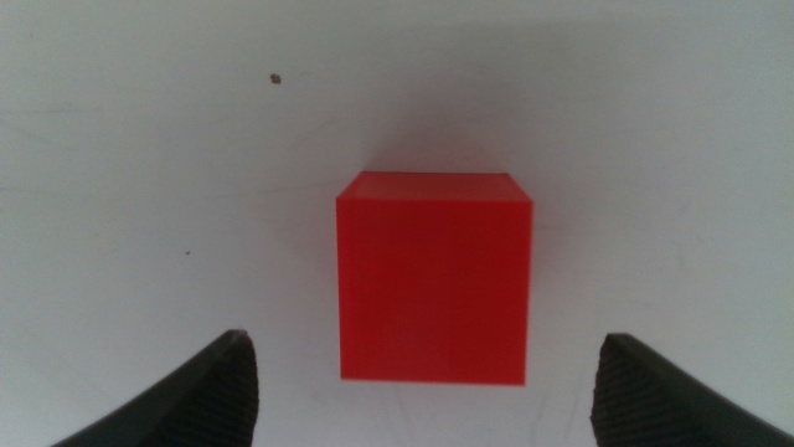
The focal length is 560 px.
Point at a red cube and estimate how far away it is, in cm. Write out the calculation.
Location: (433, 276)
Edges: (338, 277), (529, 279)
Size in the image = √((529 − 338)² + (279 − 277)²) = 191 px
Real size ≈ 4.5 cm
Depth = focal length × real size ÷ size in the image = 560 × 4.5 ÷ 191 = 13.2 cm
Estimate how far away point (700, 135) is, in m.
0.17
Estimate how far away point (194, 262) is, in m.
0.19
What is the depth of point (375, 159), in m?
0.18
